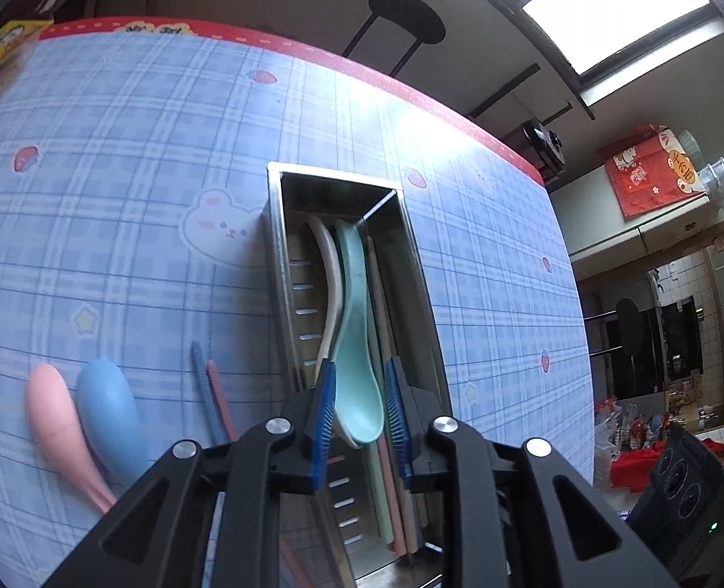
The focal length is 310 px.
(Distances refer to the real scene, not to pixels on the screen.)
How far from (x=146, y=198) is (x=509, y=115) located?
61.51 inches

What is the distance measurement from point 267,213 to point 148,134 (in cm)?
11.5

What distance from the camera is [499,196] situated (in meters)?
0.379

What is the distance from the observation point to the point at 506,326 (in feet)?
0.983

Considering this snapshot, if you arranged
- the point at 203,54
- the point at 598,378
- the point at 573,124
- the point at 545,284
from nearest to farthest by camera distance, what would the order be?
the point at 203,54, the point at 545,284, the point at 573,124, the point at 598,378

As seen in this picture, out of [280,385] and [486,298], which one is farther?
[486,298]

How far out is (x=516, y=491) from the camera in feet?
0.198

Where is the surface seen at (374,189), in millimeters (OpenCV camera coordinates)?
(9, -71, 200)

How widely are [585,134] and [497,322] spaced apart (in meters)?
1.728

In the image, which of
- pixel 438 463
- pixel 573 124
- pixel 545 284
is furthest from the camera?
pixel 573 124

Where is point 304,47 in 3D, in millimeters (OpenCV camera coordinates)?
(-67, -291, 269)

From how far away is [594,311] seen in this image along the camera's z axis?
2097 mm

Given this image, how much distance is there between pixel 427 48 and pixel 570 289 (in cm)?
101.2

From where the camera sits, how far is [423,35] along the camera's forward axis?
63.8 centimetres

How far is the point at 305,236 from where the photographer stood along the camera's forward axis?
0.202m

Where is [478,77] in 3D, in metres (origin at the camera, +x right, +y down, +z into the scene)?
(0.490, -0.911, 0.975)

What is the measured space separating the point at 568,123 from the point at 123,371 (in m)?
1.862

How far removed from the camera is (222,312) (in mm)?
162

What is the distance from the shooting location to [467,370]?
0.824ft

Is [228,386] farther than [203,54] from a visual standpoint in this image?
No

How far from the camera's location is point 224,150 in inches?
7.38

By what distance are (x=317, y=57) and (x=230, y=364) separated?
1.108ft

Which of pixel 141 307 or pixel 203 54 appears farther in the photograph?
pixel 203 54
